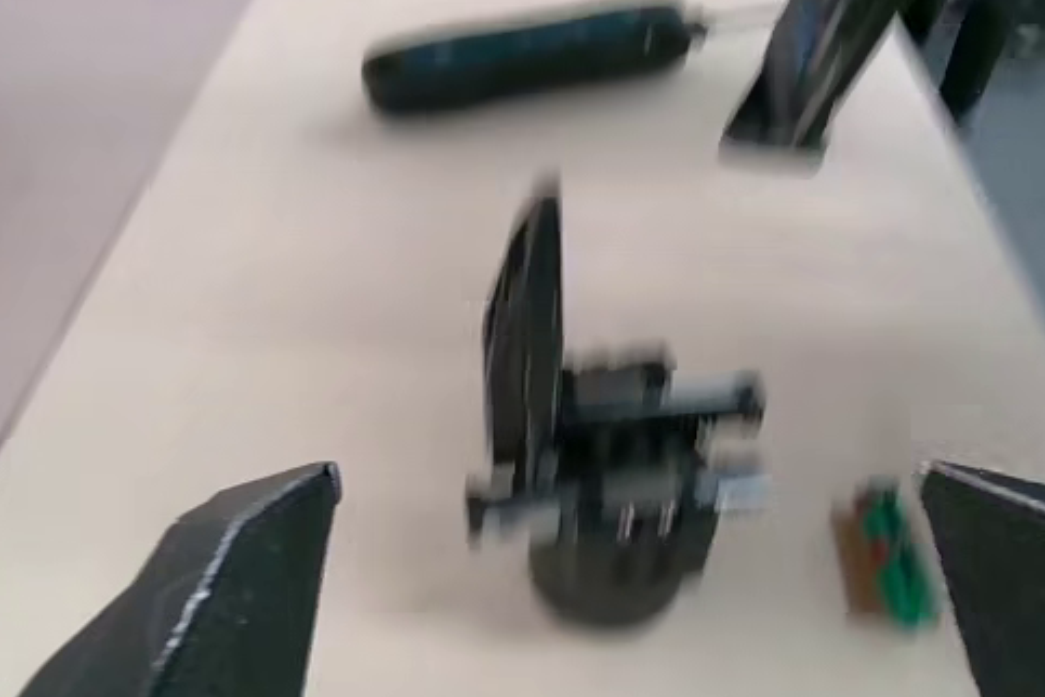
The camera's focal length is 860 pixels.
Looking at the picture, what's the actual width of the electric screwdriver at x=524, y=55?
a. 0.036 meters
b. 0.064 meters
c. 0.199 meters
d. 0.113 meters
a
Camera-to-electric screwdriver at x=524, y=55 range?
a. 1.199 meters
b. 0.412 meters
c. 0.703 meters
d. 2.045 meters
b
